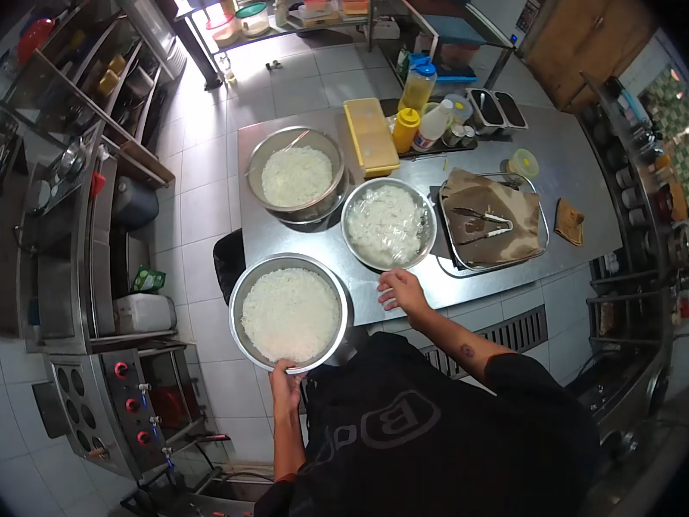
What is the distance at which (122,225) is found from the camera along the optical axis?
127.5 cm

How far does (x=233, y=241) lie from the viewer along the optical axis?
102.0cm

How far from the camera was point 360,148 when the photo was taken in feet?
2.230

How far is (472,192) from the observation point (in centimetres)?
71.4

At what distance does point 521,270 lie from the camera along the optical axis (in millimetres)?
702

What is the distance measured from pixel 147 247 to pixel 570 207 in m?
2.431

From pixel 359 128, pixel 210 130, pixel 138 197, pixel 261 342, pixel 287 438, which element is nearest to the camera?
pixel 287 438

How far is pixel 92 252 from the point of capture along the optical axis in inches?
33.11

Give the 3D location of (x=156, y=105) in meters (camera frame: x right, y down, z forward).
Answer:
(-1.642, -1.376, 1.592)

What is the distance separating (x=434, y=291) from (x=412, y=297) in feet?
1.104

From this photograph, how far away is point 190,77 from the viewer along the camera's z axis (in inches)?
73.19

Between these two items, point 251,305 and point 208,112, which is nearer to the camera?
point 251,305

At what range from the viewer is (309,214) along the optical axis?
72.2cm

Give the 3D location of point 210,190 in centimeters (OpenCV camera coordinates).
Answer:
(-92.7, -48.1, 162.8)

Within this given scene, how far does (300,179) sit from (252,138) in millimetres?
289

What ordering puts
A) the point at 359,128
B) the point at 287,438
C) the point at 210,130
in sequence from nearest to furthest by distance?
1. the point at 287,438
2. the point at 359,128
3. the point at 210,130

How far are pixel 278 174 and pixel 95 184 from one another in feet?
3.582

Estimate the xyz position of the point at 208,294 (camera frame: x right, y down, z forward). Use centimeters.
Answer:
(-86.4, 22.9, 151.1)

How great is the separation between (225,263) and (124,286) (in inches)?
33.64

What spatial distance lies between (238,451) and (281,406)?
1449mm

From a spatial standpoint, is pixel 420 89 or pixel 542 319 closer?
pixel 420 89

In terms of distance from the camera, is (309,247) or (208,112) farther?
(208,112)

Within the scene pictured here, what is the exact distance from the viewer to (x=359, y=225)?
0.650m
